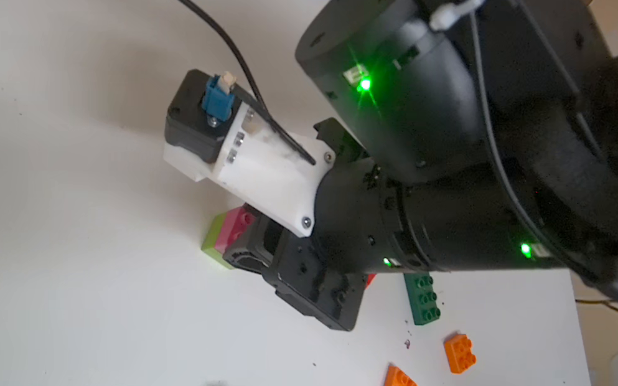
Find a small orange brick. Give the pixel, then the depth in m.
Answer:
(460,352), 0.510 m

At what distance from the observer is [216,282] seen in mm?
321

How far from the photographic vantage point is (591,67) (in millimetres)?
169

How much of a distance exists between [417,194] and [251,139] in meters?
0.083

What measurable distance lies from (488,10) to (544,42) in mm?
20

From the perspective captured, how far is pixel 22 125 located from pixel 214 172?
14.5cm

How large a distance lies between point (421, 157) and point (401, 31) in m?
0.050

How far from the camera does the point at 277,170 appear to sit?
226 millimetres

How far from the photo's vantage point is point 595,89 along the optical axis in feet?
0.554

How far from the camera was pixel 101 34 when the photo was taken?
0.295 meters

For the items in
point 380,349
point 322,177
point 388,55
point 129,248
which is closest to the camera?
point 388,55

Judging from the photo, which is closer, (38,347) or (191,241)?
(38,347)

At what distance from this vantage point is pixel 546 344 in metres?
0.652

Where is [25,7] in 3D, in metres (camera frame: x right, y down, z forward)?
(-0.201, -0.125, 0.258)

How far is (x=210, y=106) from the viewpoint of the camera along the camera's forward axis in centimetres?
20.2

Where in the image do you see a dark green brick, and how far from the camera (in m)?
(421,298), 0.477 m

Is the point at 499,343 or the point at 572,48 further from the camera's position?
the point at 499,343

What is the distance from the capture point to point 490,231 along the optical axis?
0.197m

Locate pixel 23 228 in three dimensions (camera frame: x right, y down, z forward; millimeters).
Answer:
(-182, 21, 230)
